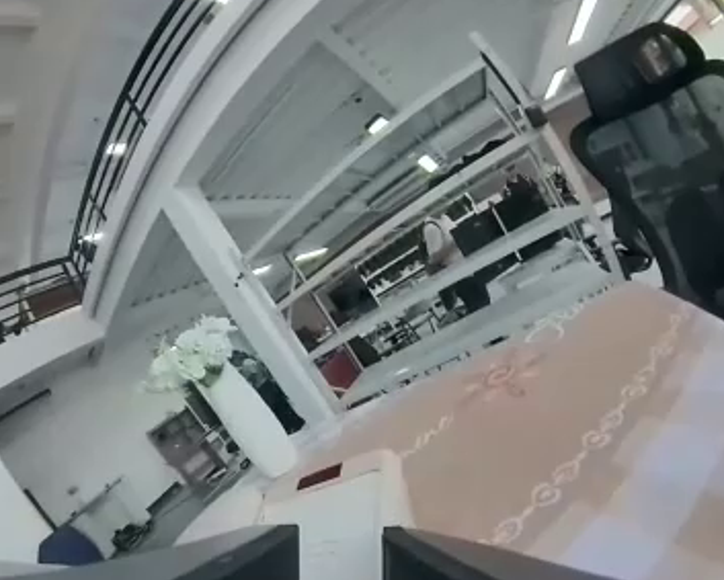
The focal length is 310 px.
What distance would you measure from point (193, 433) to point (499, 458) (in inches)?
217.72

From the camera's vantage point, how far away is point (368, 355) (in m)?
2.864

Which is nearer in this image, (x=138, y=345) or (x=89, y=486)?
(x=89, y=486)

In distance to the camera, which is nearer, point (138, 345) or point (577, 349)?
point (577, 349)

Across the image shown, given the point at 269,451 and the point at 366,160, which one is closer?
the point at 269,451

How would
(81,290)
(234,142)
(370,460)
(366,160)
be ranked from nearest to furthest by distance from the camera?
(370,460) < (366,160) < (234,142) < (81,290)

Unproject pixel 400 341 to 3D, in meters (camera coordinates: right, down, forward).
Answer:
(0.427, 0.543, 3.322)

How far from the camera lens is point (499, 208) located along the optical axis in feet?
7.243

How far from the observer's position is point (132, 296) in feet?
10.117

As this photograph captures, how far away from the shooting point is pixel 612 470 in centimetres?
12.8

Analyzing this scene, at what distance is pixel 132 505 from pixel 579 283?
218.69 inches

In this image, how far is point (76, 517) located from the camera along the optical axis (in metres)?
2.336

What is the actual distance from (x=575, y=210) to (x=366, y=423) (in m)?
1.580

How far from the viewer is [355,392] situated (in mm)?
2175

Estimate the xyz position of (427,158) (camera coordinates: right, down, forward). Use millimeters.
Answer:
(1025, -2086, 4918)

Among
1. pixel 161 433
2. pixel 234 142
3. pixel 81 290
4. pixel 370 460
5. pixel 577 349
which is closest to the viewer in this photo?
pixel 370 460

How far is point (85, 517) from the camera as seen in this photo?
2427mm

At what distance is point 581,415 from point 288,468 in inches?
15.12

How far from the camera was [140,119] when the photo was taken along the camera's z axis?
2.322 m

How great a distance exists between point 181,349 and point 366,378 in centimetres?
214.6

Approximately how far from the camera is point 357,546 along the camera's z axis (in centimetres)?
11.1

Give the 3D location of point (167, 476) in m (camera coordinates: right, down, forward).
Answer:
(-3.029, 2.720, 3.606)

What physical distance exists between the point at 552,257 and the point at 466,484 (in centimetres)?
217.9
